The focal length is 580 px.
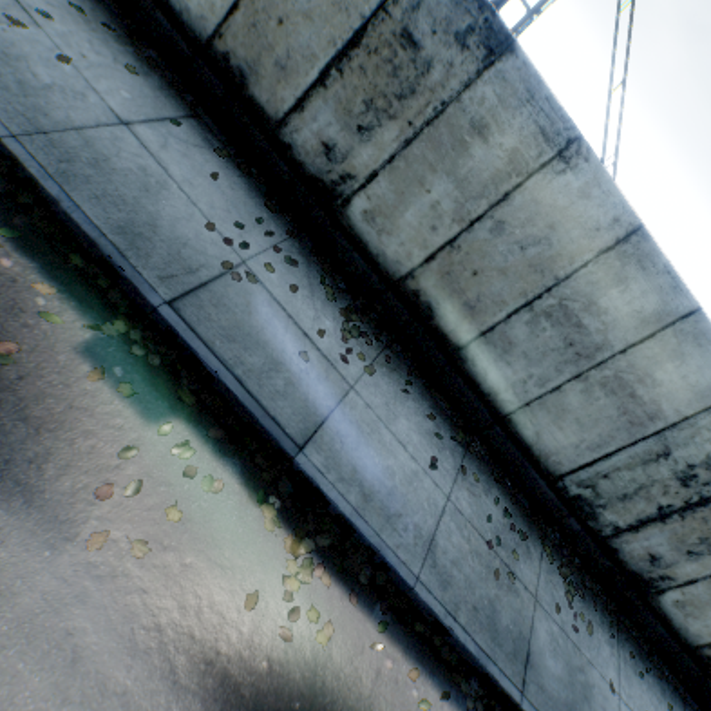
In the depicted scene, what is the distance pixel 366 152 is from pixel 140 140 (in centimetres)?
252

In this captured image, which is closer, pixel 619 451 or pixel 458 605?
pixel 458 605

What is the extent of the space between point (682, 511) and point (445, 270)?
184 inches

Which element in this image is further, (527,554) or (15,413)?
(527,554)

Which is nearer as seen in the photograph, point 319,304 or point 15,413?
point 15,413

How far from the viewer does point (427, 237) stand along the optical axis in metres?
7.35

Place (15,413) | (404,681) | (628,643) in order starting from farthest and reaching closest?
(628,643) > (404,681) > (15,413)

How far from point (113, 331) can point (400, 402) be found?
139 inches

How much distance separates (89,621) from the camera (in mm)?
3954

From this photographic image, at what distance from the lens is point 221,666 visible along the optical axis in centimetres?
435

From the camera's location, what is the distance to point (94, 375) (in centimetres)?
495

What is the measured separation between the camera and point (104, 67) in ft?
22.4

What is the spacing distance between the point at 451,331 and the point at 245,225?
2.94 meters

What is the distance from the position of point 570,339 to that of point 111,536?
5534 mm

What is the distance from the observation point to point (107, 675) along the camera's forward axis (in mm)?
3850

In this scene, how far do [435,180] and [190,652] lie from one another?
552cm

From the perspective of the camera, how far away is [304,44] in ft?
22.9

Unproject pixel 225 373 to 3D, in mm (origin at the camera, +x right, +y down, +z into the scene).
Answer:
(-1202, 182, 5644)

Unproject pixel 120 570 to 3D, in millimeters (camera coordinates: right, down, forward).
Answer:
(-1643, 1537, 4253)

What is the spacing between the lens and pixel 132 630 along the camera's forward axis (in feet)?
13.4

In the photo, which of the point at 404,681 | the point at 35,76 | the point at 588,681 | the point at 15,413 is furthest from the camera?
the point at 588,681

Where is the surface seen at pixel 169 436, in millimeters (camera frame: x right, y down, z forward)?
(-1558, 705, 5108)

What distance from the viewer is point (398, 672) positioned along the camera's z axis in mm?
5403
